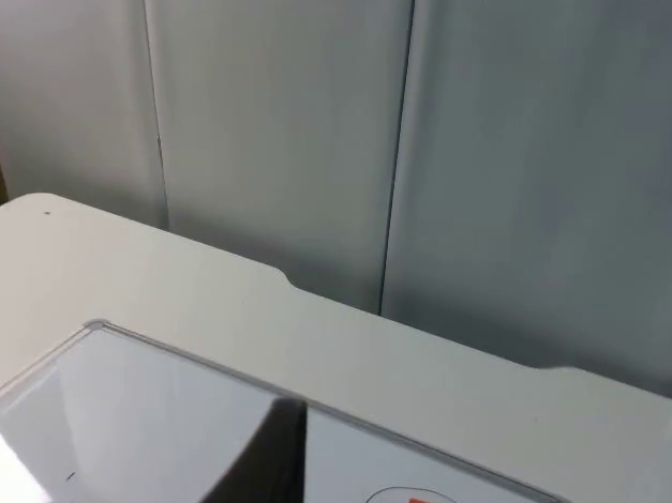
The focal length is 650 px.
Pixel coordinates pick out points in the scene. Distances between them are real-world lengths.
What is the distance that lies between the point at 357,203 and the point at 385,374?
0.789 feet

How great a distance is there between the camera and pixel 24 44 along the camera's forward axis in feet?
3.40

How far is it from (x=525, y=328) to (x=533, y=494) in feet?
0.86

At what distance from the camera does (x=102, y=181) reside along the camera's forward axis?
1.12m

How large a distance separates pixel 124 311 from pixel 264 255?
25.0 centimetres

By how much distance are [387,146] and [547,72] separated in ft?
0.69

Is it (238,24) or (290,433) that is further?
(238,24)

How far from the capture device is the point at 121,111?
3.331ft

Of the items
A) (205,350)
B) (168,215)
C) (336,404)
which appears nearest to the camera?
(336,404)

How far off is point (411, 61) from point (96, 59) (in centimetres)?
50.0

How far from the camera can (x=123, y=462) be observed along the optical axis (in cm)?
62.8

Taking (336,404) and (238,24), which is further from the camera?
(238,24)

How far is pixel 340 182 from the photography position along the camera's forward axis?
2.885 feet

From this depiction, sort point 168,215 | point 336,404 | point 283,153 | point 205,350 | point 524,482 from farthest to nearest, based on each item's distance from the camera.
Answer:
point 168,215 → point 283,153 → point 205,350 → point 336,404 → point 524,482

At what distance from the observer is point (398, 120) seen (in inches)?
31.23

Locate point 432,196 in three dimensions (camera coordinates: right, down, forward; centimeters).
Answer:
(12.1, -6.9, 81.9)

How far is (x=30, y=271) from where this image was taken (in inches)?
35.76

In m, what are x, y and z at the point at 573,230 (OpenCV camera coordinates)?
(0.271, -0.024, 0.751)

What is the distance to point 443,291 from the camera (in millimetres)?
881

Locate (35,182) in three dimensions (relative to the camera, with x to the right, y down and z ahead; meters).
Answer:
(-0.547, -0.126, 1.204)

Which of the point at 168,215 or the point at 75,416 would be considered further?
the point at 168,215

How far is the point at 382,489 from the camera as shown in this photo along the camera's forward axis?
2.029ft

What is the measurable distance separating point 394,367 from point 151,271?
1.246 ft
